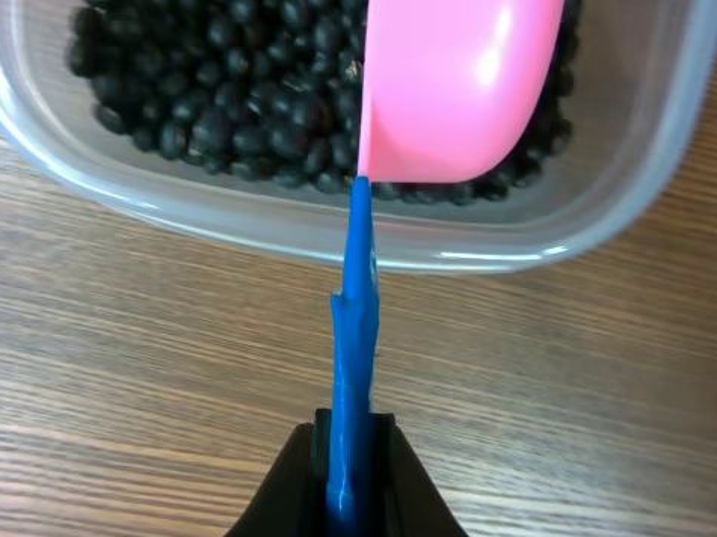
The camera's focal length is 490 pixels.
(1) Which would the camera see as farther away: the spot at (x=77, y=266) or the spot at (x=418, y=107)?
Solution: spot at (x=77, y=266)
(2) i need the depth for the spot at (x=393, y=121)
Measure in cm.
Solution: 11.5
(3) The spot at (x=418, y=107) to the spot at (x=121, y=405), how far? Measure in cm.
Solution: 15.9
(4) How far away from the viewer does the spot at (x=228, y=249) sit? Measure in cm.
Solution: 18.1
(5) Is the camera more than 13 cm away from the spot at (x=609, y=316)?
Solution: Yes.
